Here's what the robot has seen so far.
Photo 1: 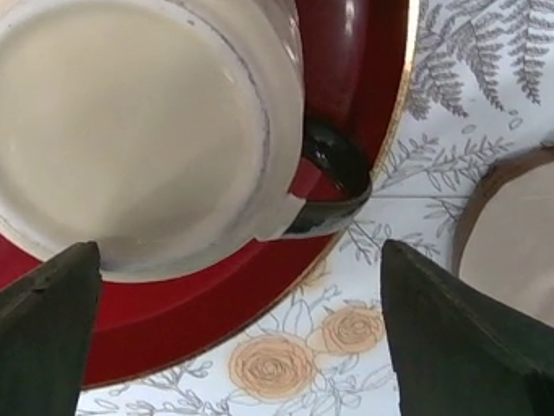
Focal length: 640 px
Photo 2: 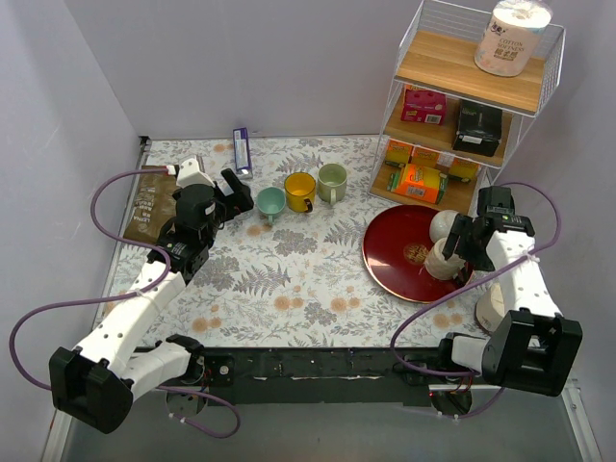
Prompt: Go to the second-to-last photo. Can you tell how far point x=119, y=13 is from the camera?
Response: 11.7 centimetres

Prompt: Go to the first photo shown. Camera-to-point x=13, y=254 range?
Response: 25.4 centimetres

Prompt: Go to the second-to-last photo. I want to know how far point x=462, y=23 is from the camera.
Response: 21.6 centimetres

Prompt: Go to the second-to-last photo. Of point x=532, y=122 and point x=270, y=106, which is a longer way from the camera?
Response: point x=532, y=122

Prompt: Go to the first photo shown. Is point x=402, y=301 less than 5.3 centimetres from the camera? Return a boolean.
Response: false

